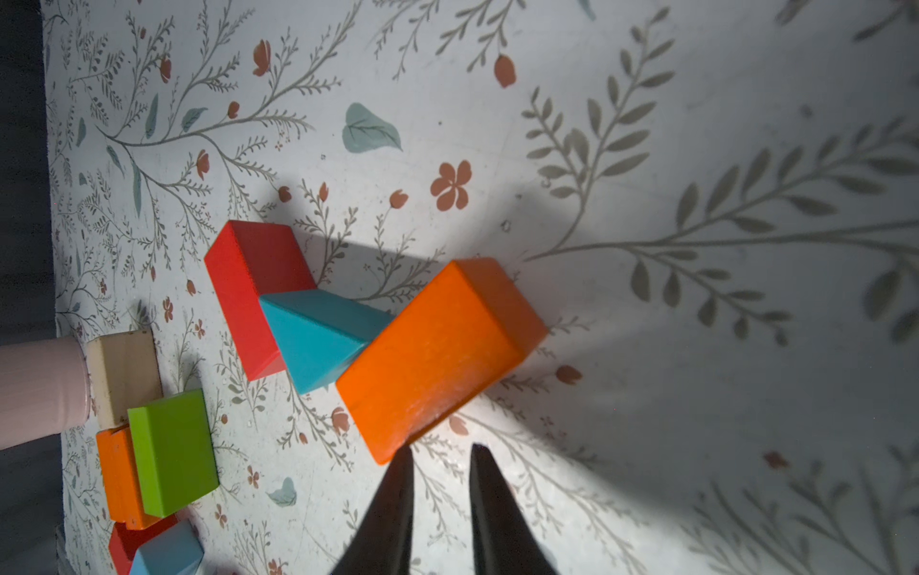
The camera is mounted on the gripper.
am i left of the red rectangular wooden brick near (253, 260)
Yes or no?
no
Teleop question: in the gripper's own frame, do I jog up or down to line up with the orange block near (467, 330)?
up
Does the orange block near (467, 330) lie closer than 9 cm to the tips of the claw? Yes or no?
yes
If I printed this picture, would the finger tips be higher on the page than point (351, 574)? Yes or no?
yes
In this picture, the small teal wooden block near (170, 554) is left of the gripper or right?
left
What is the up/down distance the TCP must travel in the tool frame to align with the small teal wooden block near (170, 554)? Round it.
16 cm down
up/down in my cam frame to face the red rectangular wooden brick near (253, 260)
up
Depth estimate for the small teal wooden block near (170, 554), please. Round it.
22 cm
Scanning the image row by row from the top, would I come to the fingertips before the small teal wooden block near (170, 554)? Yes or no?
yes
